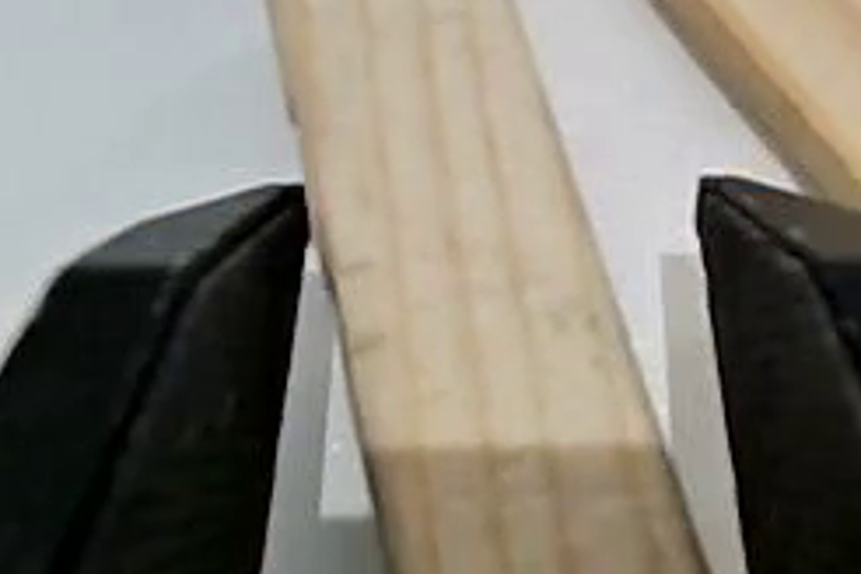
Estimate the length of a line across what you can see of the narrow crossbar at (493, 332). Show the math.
True span ≈ 2.1 cm
Edge pixels: (349, 380), (612, 293)
Span in pixels = √((612 − 349)² + (380 − 293)²) = 277 px
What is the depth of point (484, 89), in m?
0.094
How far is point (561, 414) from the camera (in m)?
0.078
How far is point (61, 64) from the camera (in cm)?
12.8
